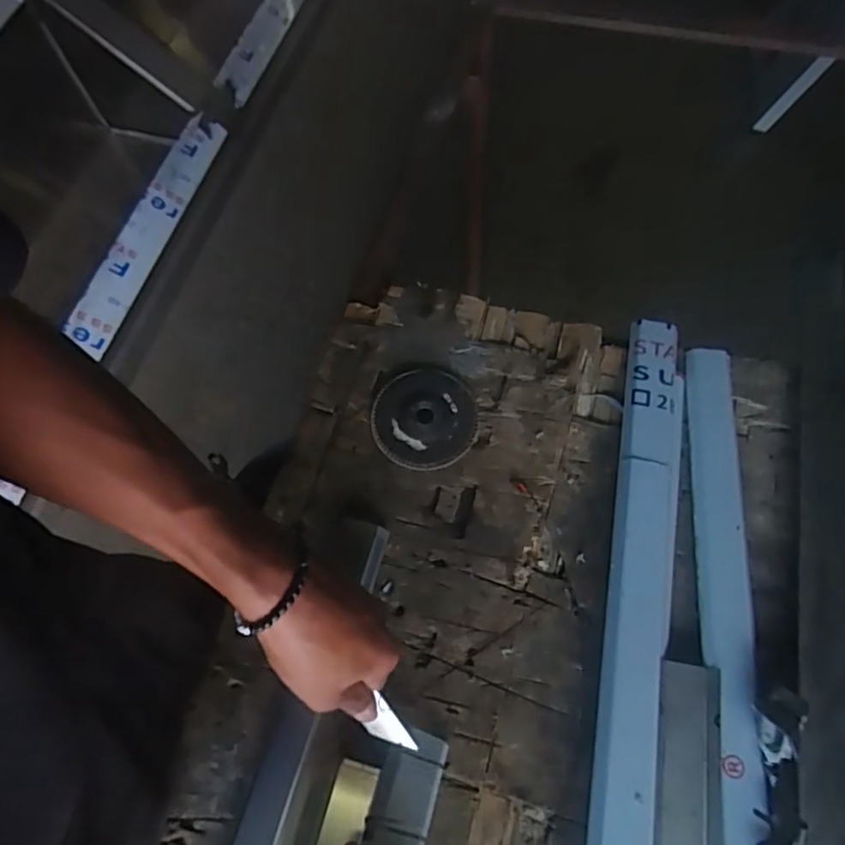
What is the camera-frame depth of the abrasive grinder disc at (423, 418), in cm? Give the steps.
Opposite edges: (369, 418), (477, 418)
Real span across the view ~ 9.7 cm
Span in the image = 477 - 369 = 108 px
Focal length ~ 610 px
Distance from the camera = focal length * real span / span in the image = 610 * 9.7 / 108 = 54.8 cm
